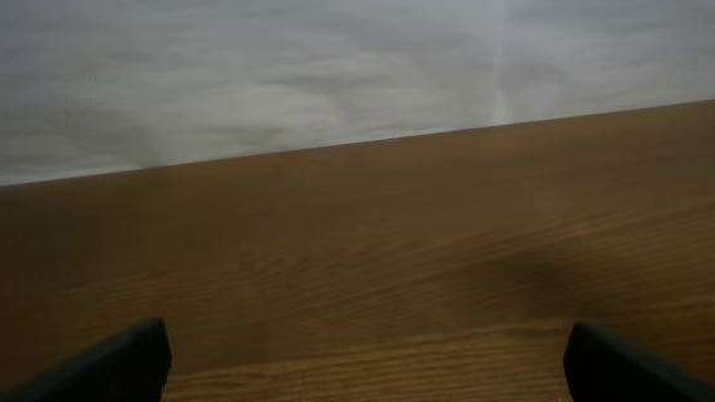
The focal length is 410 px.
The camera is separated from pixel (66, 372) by 72 mm.
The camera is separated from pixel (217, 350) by 319 mm.
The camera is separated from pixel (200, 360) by 312 mm.
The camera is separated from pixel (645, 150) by 528 mm.
